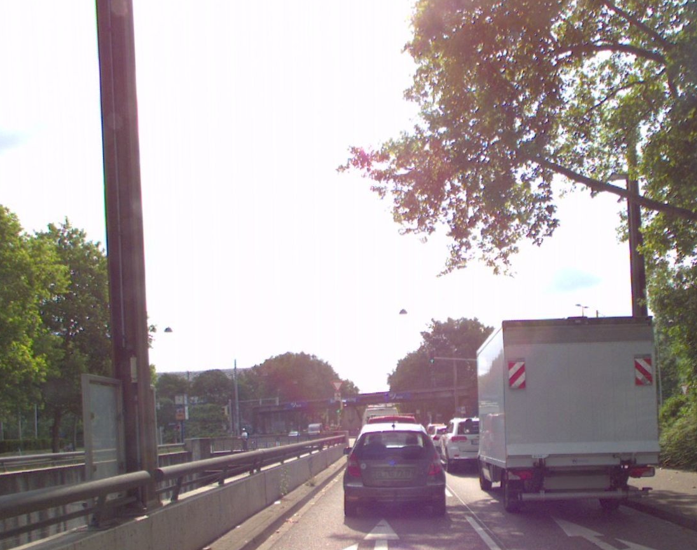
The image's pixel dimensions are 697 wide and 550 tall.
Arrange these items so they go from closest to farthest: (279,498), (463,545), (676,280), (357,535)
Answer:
(463,545), (357,535), (279,498), (676,280)

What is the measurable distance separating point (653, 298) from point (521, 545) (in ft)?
43.0

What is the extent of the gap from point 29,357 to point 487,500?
30296 millimetres

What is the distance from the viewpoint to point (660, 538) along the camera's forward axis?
7.28 metres

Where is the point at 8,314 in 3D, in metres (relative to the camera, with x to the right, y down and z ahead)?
(-17.23, 2.20, 32.96)

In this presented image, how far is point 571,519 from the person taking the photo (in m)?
8.82

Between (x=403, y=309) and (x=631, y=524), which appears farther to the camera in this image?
(x=403, y=309)

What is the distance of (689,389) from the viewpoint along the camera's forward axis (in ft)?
54.0

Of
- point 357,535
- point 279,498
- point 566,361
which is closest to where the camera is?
point 357,535

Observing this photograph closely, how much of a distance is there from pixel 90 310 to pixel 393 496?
38668 millimetres

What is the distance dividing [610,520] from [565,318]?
3201 mm

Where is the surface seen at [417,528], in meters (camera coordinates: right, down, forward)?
(1.03, 3.67, 8.56)

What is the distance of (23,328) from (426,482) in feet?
99.2

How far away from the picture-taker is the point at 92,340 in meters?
45.3

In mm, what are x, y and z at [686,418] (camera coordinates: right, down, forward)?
(8858, 3634, 15200)

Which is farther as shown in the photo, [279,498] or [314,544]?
[279,498]

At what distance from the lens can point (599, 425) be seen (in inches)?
363

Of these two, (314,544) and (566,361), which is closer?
(314,544)

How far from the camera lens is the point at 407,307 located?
3898cm

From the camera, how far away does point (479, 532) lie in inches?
318

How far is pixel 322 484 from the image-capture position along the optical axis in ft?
47.9

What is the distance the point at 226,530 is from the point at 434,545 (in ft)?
9.26

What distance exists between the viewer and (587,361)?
9.50m
